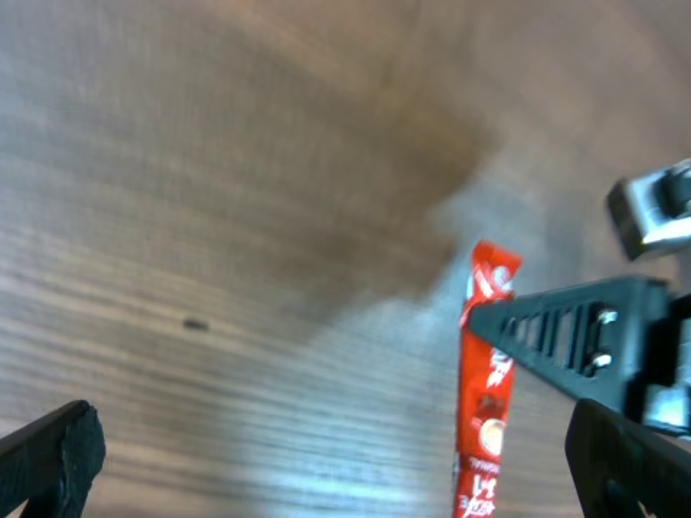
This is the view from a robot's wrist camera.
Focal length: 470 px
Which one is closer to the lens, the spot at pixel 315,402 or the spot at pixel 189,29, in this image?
Looking at the spot at pixel 315,402 and the spot at pixel 189,29, the camera sits closer to the spot at pixel 189,29.
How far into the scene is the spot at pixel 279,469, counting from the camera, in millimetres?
The photo places the spot at pixel 279,469 at a depth of 283mm.
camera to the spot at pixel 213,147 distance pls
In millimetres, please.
The distance between the lens and the spot at pixel 213,147 is 219mm.
